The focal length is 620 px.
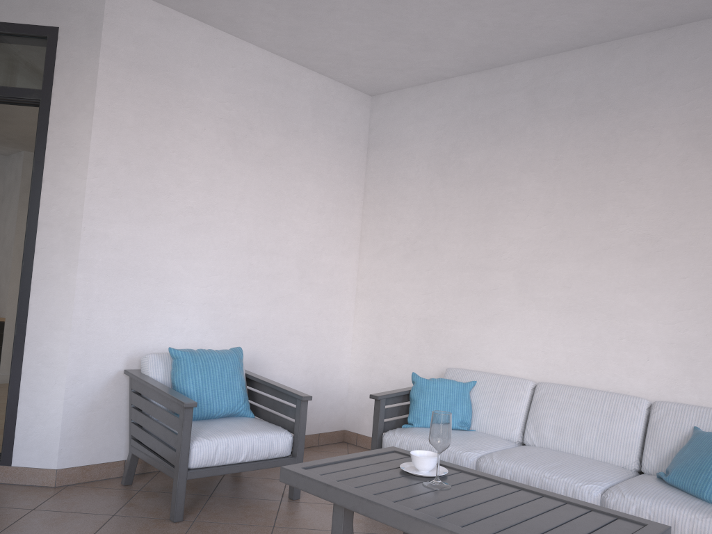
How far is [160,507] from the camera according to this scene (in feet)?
10.7

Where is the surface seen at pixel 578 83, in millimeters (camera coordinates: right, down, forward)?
(1432, -1177, 3963)

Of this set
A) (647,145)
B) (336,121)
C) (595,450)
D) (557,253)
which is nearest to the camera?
(595,450)

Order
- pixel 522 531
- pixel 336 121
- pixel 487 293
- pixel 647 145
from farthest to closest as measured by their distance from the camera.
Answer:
pixel 336 121, pixel 487 293, pixel 647 145, pixel 522 531

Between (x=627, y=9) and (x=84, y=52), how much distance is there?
10.1 feet

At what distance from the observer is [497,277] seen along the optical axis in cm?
424

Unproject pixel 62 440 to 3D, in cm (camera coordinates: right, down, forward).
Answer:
(-164, 97, 345)

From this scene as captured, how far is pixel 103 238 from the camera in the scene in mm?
3591

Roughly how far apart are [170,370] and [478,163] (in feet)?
8.28

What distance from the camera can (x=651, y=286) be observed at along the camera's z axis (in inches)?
139

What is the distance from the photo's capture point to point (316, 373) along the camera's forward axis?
15.9 ft

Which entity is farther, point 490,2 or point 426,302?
point 426,302

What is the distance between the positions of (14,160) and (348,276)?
483cm

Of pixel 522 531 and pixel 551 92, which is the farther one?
pixel 551 92

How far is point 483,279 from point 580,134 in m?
1.14

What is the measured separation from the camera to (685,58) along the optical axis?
11.6ft

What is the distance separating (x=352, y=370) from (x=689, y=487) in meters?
2.78

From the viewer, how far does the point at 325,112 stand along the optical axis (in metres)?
4.85

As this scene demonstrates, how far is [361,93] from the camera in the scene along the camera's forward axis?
5144 millimetres

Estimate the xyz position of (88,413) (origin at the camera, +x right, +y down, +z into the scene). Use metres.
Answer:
(-1.54, 0.84, 3.55)

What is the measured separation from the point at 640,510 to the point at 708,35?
2.59 meters

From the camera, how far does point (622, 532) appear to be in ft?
6.71
